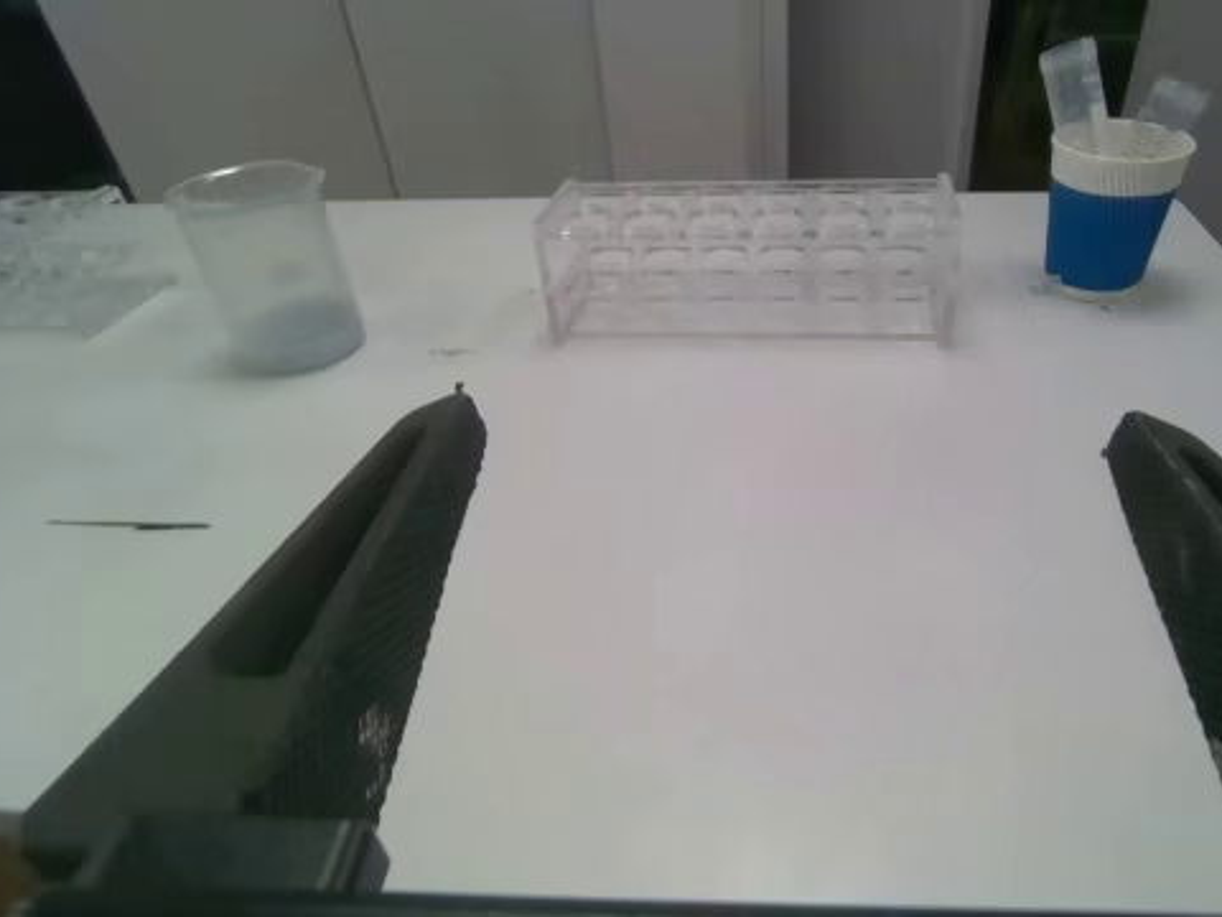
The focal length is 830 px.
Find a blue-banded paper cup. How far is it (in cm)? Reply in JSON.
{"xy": [1108, 189], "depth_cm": 46.1}
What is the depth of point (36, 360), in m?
0.52
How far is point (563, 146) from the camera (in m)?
1.38
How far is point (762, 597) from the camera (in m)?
0.33
